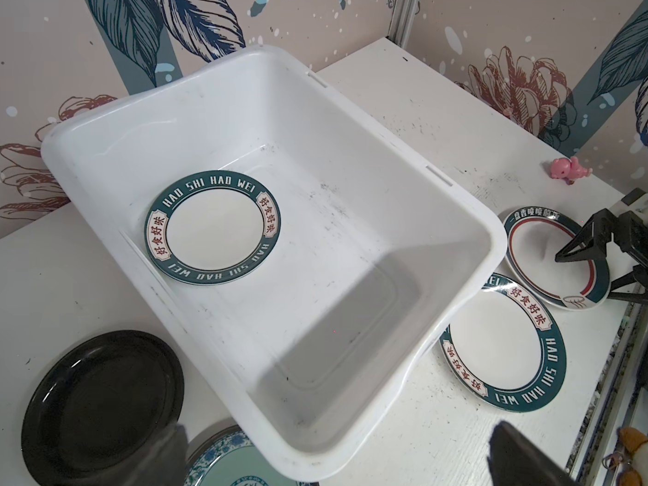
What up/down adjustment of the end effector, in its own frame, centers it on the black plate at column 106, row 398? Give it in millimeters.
Down 193 mm.
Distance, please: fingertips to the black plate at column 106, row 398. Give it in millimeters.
363 mm.
